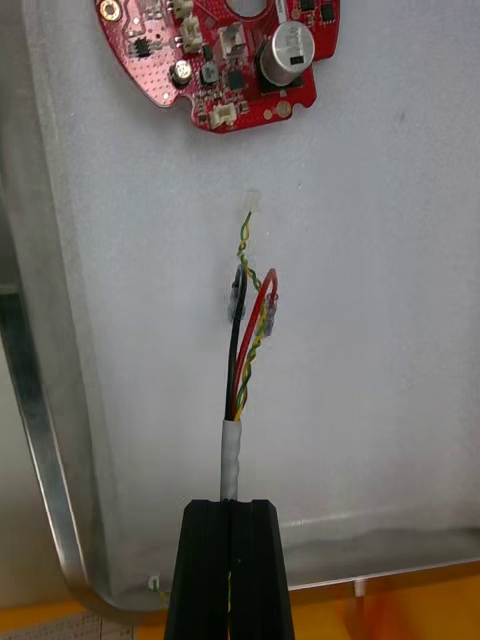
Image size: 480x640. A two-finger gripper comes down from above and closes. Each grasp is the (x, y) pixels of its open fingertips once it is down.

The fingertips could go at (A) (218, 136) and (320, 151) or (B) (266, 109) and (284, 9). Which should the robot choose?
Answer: B

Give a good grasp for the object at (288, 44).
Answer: [[242, 17], [315, 102]]

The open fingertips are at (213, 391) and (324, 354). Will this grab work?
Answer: No

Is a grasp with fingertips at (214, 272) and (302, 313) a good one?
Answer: No

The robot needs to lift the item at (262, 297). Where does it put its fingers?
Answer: [[208, 301], [289, 332]]

